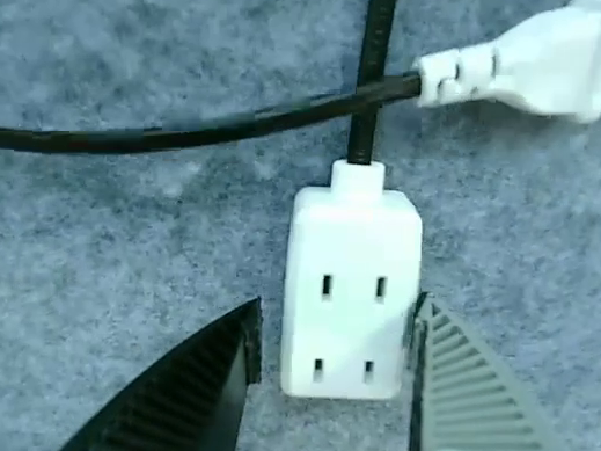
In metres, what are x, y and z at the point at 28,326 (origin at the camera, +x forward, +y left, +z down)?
(0.141, 0.074, 0.028)

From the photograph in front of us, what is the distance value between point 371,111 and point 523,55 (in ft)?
0.103

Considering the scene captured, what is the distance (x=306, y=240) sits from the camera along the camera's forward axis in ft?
0.385

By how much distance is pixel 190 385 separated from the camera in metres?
0.098

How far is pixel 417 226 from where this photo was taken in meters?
0.117

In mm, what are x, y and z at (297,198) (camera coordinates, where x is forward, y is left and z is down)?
(125, 1, -6)

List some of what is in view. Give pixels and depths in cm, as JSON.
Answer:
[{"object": "loose plug", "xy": [535, 63], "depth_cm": 10.6}]

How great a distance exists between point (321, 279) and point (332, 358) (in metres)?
0.020

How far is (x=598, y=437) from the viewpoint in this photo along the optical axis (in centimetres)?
15.9

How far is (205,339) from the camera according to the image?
0.111 m

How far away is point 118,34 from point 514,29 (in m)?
0.082

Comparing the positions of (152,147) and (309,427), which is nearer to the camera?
(152,147)

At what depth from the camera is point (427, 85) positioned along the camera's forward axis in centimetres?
10.8

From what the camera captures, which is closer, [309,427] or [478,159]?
[478,159]

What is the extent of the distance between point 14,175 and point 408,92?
0.307 ft

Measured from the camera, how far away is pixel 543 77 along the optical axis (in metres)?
0.107

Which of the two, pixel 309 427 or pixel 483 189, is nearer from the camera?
pixel 483 189

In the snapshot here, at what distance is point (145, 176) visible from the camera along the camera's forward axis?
12.6 cm
